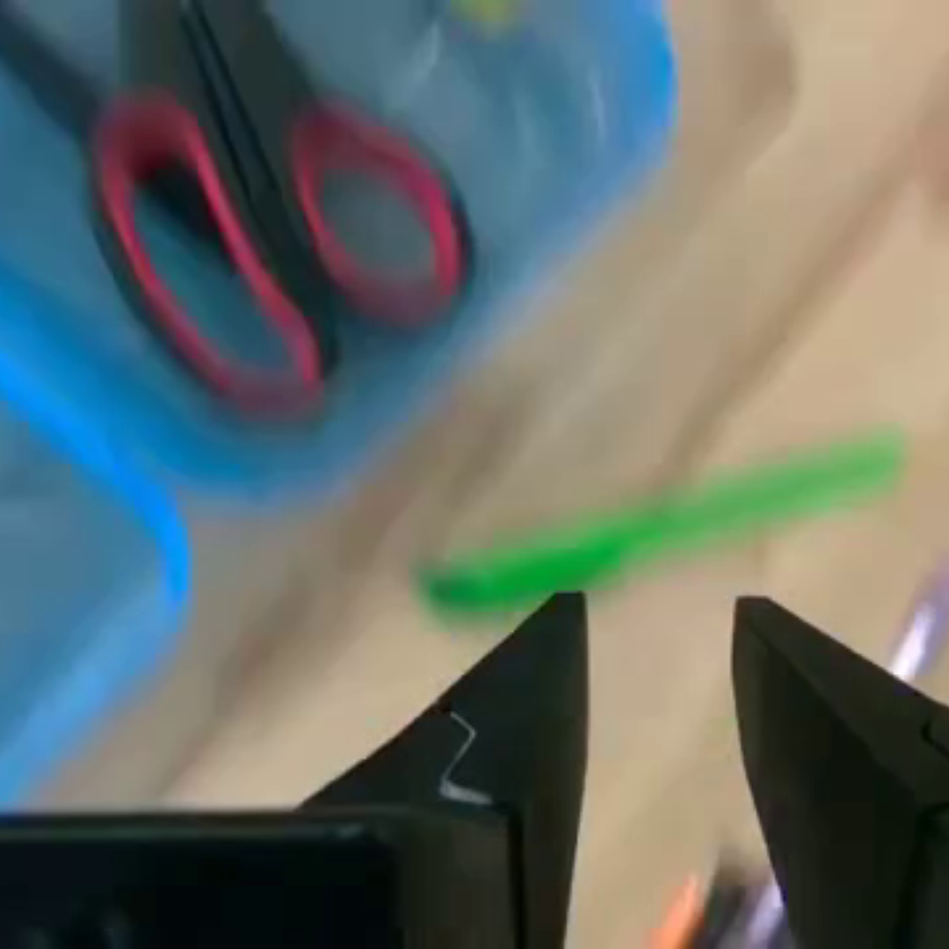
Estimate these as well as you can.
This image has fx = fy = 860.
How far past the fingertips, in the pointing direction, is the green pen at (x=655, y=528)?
12.3 centimetres.
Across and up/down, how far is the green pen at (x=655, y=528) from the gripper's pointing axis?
Right 0.9 centimetres / down 3.7 centimetres.
